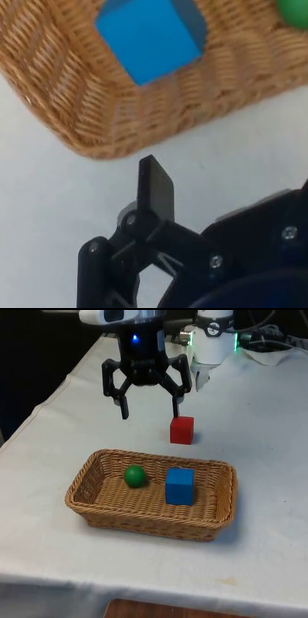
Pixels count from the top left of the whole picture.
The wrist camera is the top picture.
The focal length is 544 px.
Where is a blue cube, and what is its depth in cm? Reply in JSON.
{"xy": [152, 28], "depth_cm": 33.1}
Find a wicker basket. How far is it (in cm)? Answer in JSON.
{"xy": [52, 72], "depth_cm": 39.0}
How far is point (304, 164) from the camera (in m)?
0.455
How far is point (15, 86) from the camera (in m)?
0.375
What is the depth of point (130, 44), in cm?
33.9
